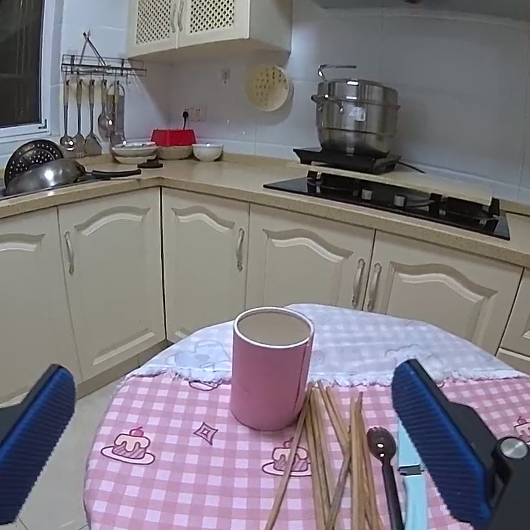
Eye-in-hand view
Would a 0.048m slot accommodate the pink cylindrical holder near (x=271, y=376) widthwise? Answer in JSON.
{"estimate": false}
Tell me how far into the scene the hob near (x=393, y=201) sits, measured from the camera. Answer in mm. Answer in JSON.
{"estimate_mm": 1013}
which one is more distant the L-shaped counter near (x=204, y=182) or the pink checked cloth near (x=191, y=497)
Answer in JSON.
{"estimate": "L-shaped counter"}
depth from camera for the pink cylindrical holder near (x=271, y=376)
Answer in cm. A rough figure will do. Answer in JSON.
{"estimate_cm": 35}
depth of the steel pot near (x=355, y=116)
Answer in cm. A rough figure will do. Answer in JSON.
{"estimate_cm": 111}
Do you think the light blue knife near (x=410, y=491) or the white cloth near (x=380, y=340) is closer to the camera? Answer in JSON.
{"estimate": "light blue knife"}
